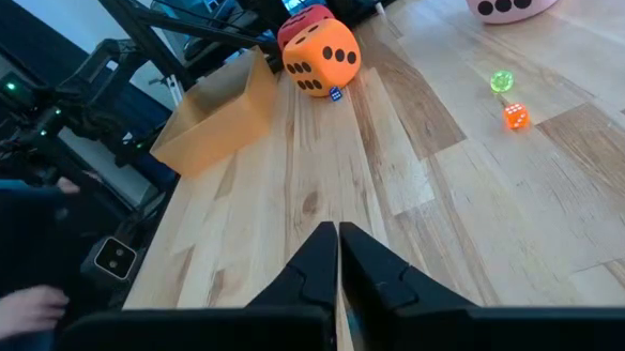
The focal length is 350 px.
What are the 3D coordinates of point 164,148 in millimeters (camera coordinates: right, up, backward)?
(-226, 42, -524)

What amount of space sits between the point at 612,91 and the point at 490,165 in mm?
98

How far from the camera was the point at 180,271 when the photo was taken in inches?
14.99

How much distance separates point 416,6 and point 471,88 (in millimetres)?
286

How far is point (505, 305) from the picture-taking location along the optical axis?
187 mm

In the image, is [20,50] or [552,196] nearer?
[552,196]

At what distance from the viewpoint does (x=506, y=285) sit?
194 millimetres

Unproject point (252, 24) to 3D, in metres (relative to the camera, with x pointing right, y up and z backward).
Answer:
(-0.127, 0.319, -0.721)

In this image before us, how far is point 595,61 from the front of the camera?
0.896 feet

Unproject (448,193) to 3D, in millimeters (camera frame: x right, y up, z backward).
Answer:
(103, -13, -260)

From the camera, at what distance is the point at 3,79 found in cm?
68.0

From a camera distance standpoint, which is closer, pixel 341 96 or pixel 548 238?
pixel 548 238

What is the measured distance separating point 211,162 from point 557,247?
0.458 metres

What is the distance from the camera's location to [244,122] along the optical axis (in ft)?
1.634

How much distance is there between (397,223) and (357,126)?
0.522 feet

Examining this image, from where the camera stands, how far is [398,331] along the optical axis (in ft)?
0.184

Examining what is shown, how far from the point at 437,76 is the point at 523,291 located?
10.22 inches

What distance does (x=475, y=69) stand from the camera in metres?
0.351

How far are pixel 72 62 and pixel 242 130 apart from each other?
2.579 metres

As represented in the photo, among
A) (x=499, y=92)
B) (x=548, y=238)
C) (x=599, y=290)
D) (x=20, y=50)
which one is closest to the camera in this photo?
(x=599, y=290)

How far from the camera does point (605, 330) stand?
36 mm

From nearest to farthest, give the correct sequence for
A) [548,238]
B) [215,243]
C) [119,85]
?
1. [548,238]
2. [215,243]
3. [119,85]
